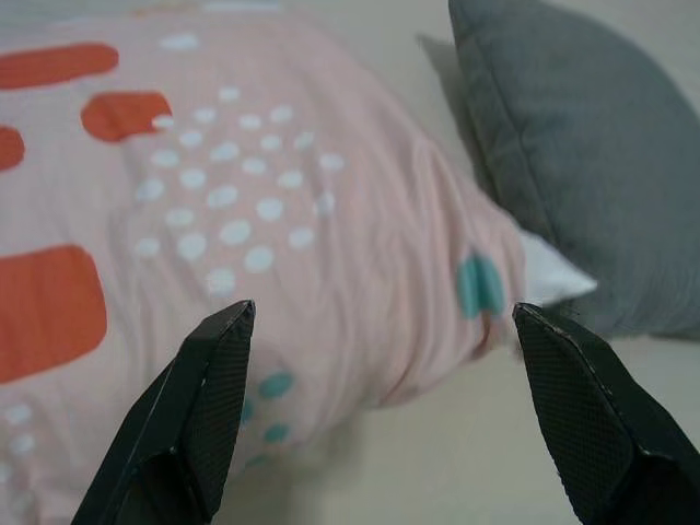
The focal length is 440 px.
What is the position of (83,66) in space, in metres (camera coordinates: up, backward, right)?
(0.122, -0.279, -0.170)

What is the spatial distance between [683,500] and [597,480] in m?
0.01

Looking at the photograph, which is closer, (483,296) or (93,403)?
(93,403)

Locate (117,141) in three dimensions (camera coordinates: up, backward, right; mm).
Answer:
(66, -249, -132)

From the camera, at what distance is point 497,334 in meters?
0.26

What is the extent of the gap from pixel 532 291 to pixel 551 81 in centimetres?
23.6

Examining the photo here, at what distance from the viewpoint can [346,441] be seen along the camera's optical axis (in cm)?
31.6

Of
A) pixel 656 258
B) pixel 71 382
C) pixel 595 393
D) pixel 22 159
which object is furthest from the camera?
pixel 656 258

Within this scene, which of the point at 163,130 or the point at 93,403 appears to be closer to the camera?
the point at 93,403

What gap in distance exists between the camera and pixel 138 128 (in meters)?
0.26

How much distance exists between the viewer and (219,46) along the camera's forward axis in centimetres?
30.6

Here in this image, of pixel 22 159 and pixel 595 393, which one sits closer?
pixel 595 393

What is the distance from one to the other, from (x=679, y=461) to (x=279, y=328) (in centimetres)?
18.6

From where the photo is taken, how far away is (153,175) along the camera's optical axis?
0.24 m

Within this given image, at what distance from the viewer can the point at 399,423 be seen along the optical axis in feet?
1.08

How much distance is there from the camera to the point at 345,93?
0.970 ft

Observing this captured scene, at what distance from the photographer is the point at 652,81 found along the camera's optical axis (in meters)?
0.43

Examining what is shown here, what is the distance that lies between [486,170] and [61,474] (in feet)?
1.38

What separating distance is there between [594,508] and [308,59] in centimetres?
30.5

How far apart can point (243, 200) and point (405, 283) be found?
10.1 centimetres

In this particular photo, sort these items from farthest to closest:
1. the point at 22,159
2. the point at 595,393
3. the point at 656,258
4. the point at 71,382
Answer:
the point at 656,258 > the point at 22,159 > the point at 71,382 > the point at 595,393

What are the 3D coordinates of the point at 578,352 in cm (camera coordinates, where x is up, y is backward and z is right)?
(-1.8, -8.4, 4.3)

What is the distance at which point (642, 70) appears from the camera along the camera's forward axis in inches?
17.28
